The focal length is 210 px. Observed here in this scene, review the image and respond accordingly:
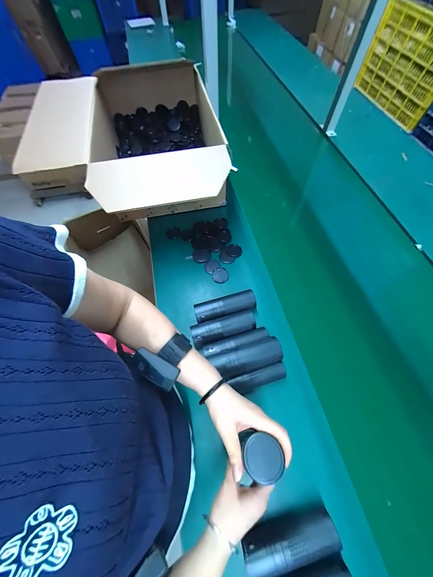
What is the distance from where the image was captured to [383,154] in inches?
38.22

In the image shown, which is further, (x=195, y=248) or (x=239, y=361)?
(x=195, y=248)

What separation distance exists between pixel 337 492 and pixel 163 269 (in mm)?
857

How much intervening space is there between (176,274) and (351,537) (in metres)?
0.841

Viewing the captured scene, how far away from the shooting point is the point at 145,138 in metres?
0.928

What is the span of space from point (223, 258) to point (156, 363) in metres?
0.442

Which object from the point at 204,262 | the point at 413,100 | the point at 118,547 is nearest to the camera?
the point at 118,547

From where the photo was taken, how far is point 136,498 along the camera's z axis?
0.205 m

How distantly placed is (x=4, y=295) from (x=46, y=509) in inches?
5.49

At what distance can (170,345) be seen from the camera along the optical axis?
33.1cm

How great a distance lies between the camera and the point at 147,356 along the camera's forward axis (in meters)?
0.301

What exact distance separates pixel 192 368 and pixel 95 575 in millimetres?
210

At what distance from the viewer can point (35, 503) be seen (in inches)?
4.93

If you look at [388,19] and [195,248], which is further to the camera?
[388,19]

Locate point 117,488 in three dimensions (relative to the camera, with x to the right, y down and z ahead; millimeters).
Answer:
(-74, 149, 159)

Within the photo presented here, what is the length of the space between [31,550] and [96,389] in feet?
0.278

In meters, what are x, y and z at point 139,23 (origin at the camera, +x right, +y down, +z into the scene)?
(-0.617, -2.135, 1.709)

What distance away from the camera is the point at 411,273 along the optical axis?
845 mm

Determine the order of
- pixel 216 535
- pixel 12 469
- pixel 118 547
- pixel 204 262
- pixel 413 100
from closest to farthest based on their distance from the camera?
pixel 12 469 → pixel 118 547 → pixel 216 535 → pixel 204 262 → pixel 413 100

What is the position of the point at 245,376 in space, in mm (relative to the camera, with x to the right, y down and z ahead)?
(65, 197, 474)

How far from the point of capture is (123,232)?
141.8 cm

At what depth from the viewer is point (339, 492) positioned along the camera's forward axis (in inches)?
25.14

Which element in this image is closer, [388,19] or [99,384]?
[99,384]
